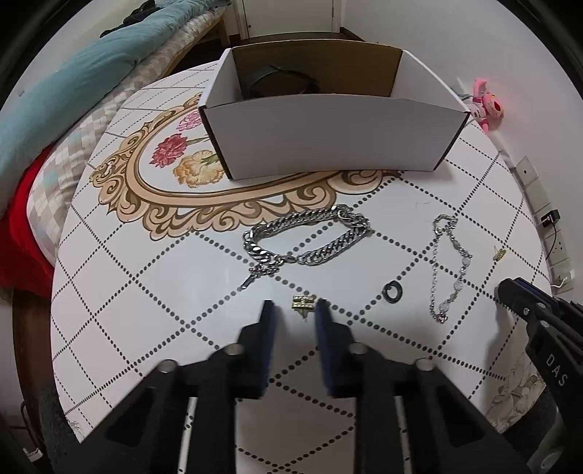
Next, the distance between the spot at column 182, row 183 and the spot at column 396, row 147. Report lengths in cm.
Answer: 17.1
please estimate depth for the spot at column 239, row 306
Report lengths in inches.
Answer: 5.1
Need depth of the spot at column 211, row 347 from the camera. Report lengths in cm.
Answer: 12.1
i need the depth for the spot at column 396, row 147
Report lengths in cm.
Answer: 13.7
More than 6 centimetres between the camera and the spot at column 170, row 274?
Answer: Yes
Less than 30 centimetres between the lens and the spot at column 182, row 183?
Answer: Yes
